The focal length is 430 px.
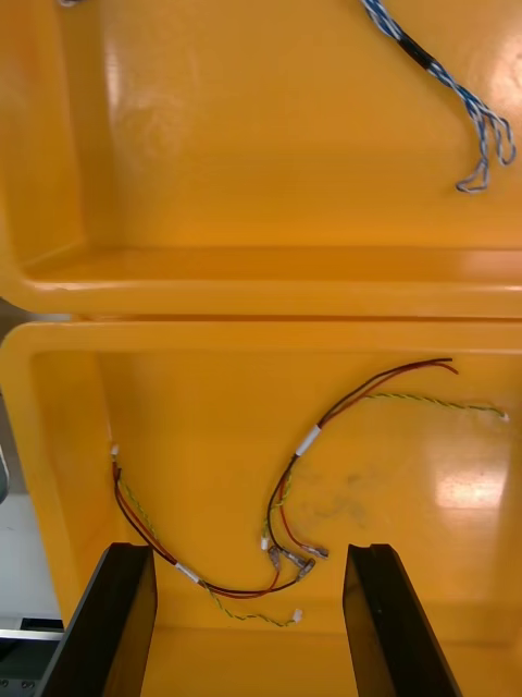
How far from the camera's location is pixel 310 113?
210mm

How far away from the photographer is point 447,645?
13.25 inches

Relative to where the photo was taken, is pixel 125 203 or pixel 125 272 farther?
pixel 125 203

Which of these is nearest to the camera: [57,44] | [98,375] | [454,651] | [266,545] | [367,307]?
[367,307]

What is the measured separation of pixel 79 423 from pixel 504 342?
22.2 centimetres

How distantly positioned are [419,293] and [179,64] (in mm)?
157

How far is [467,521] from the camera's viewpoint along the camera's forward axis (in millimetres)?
295

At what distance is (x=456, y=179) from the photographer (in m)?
0.217

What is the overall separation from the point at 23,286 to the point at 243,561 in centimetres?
24.6

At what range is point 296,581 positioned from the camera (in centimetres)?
31.8

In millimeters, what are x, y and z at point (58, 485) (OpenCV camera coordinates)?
(-101, 72, 223)

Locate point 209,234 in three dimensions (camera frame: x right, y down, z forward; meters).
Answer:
(-0.023, -0.062, 0.234)

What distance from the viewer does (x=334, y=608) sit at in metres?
0.330

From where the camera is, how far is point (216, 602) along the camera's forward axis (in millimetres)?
334

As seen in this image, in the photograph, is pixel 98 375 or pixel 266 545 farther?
pixel 266 545

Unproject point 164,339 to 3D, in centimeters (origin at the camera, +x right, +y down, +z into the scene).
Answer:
(-3.8, -0.4, 18.9)

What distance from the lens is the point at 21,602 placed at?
1.168 ft

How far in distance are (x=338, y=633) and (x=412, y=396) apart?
0.702ft

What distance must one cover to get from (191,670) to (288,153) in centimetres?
36.6

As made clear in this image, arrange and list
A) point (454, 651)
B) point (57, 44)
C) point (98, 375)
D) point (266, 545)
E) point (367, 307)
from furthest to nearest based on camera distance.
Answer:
point (454, 651) → point (266, 545) → point (98, 375) → point (57, 44) → point (367, 307)

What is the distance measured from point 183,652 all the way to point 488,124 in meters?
0.408

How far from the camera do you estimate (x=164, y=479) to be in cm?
29.5

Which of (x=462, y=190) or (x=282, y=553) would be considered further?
(x=282, y=553)
